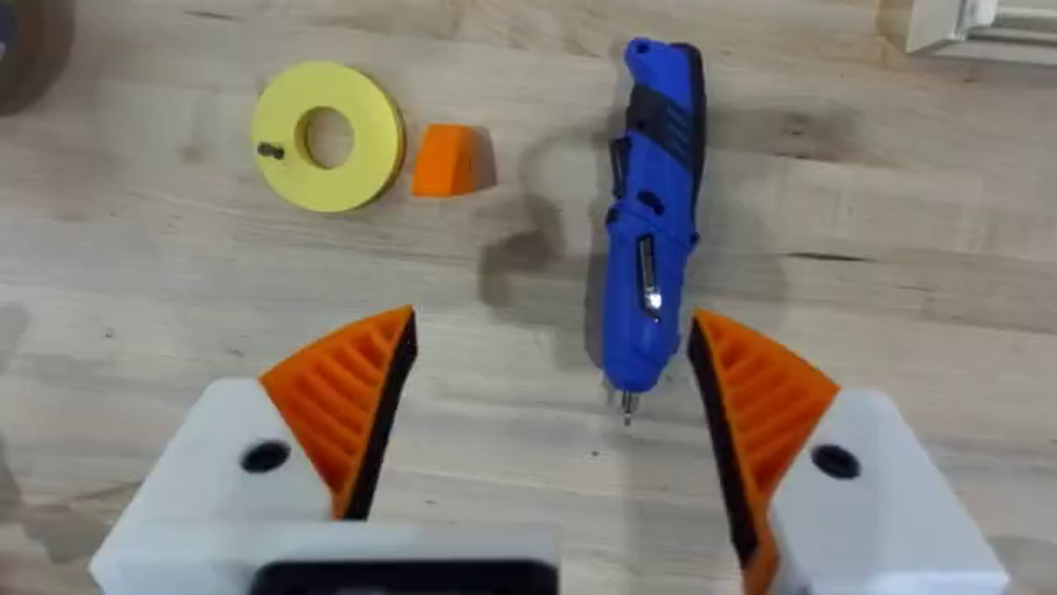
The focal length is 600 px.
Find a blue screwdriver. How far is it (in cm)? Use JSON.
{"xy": [658, 149], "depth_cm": 34.2}
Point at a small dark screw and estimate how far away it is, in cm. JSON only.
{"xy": [270, 149], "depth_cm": 35.8}
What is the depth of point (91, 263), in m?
0.397
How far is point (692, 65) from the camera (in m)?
0.337
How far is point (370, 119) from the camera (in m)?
0.362
